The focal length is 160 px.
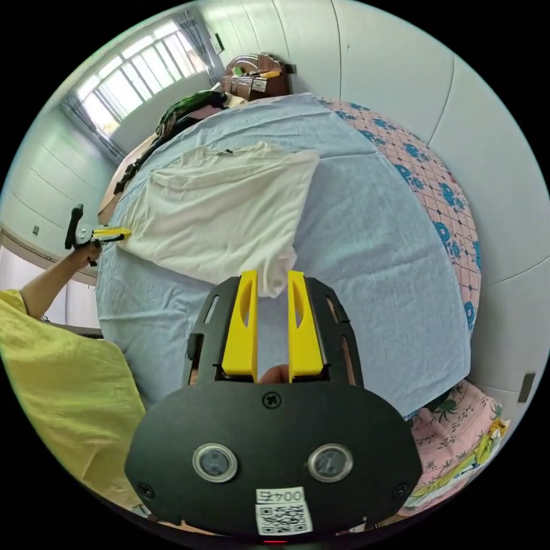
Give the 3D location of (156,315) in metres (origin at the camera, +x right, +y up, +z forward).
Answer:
(-0.294, -0.092, 0.330)

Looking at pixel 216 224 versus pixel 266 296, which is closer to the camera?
pixel 266 296

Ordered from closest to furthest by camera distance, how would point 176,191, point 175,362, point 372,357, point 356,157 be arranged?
1. point 372,357
2. point 175,362
3. point 356,157
4. point 176,191

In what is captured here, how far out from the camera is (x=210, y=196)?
15.11 inches

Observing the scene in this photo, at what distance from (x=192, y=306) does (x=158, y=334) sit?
0.429ft

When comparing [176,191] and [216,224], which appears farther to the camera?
[176,191]

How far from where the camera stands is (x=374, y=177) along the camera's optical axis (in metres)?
0.316

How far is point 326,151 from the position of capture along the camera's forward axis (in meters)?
0.361

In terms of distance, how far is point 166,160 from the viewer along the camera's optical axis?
20.60 inches

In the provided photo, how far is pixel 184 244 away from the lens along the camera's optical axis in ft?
1.180

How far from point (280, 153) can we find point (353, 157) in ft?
0.685

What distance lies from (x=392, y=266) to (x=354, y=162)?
0.989 ft

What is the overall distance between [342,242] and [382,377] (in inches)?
10.56

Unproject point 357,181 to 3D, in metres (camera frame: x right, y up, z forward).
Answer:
(0.206, 0.236, 0.321)

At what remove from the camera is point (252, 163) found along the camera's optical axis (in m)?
0.384

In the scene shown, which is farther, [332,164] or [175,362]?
[332,164]

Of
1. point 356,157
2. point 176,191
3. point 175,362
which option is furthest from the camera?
point 176,191

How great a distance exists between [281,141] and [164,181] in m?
0.455

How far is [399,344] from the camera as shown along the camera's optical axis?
0.226m

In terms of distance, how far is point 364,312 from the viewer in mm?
254

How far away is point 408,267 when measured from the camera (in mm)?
254

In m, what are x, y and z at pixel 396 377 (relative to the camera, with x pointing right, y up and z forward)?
(0.227, -0.185, 0.211)

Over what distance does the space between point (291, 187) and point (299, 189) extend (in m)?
0.019
